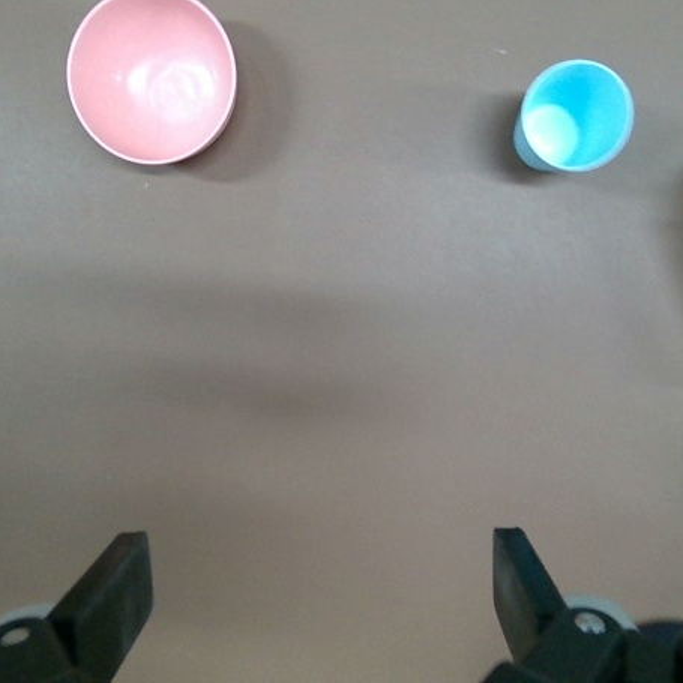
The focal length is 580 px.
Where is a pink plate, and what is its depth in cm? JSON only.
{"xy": [150, 74], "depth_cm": 49.7}
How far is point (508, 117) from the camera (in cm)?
48.8
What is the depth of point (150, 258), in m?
0.522
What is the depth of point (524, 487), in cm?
52.6
